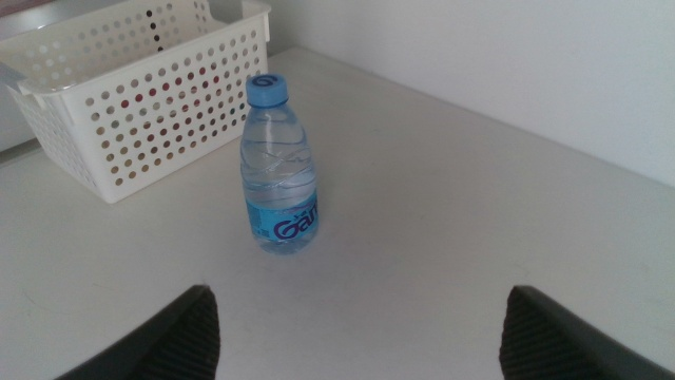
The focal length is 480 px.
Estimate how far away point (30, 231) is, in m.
0.488
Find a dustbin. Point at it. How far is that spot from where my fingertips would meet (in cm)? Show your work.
Where the fingertips would meet: at (360, 321), depth ≈ 11.9 cm
Dustbin: at (138, 95), depth ≈ 47.5 cm
Ahead = object depth - fingertip depth = 47.5 - 11.9 = 35.6 cm
Right of the fingertips ≈ -19.8 cm
Down from the fingertips ≈ -12.8 cm
Total distance = √(ahead² + right² + down²) = √(35.6² + (-19.8)² + (-12.8)²) = 42.7 cm
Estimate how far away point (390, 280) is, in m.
0.418
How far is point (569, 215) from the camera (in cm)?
47.9
